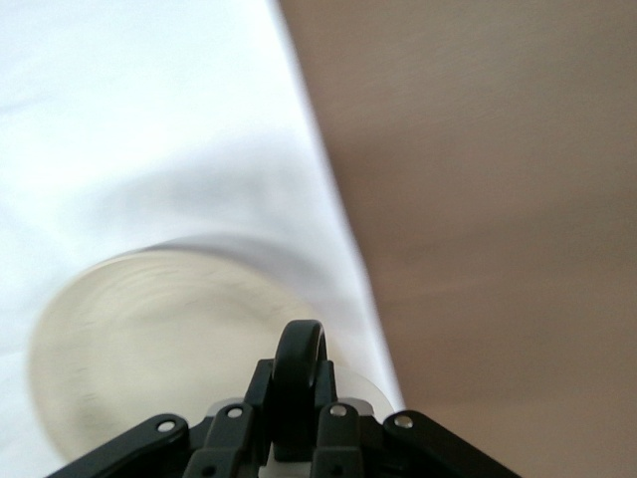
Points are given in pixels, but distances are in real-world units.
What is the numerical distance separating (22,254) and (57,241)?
31 millimetres

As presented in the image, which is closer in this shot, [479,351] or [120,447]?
[120,447]

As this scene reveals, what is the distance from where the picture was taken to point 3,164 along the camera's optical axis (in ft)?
0.830

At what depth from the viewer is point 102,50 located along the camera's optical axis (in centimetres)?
22.7

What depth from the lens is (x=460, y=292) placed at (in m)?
0.252

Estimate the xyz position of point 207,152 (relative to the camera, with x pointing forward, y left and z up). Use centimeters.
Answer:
(23.9, 7.0, 5.4)

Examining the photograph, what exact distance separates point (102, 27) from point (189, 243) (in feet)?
0.450

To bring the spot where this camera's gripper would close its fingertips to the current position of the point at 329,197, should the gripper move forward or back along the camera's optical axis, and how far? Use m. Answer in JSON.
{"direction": "forward", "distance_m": 0.077}

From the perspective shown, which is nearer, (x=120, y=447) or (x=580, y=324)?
(x=120, y=447)

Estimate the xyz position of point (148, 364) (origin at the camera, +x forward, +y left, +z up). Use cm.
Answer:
(28.4, 12.8, -9.2)

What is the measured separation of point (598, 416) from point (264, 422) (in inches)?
10.49

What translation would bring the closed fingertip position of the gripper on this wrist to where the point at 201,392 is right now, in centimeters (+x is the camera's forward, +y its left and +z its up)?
(12.2, 7.8, -5.4)

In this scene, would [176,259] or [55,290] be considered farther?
[55,290]

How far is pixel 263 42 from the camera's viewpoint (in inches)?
8.60

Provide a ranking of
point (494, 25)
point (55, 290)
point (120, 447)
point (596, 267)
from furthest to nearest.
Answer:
point (55, 290), point (596, 267), point (494, 25), point (120, 447)

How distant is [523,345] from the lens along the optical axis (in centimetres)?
25.9

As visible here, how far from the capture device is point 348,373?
10.58 inches

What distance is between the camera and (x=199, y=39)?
221 millimetres

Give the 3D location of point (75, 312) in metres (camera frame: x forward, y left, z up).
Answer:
(0.270, 0.174, -0.051)

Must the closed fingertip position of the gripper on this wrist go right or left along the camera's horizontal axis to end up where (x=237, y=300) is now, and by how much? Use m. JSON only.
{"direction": "left", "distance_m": 0.046}

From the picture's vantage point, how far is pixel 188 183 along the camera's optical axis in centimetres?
24.5

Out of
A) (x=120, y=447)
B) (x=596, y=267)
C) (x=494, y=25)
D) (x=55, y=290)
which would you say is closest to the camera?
(x=120, y=447)

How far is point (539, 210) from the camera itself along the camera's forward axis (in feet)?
0.763

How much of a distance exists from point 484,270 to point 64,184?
28.1 centimetres

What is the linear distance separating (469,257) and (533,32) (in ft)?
0.430

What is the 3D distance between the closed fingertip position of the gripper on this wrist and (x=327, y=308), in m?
0.100

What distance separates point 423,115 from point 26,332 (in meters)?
0.323
